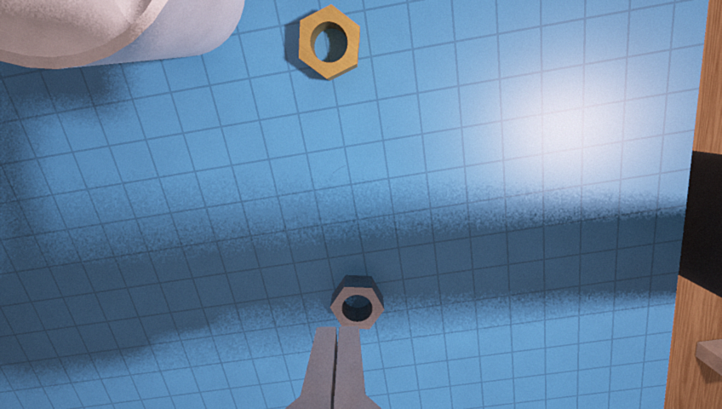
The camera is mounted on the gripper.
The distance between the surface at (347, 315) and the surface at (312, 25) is 5.7 inches.
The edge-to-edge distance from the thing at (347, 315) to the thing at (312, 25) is 4.1 inches.
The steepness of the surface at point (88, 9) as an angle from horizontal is 80°.
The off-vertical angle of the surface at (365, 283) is 1°.
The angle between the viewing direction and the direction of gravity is 16°.
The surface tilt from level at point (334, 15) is 0°.
